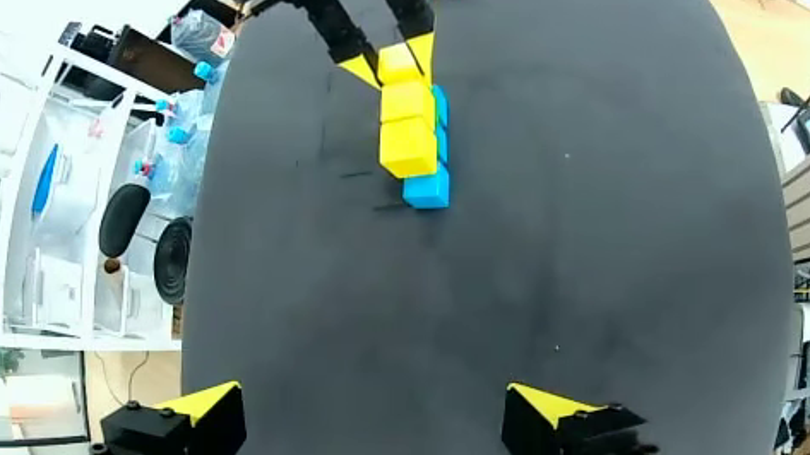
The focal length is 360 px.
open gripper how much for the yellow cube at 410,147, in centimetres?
4 centimetres

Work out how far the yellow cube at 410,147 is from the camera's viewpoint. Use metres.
0.22 metres

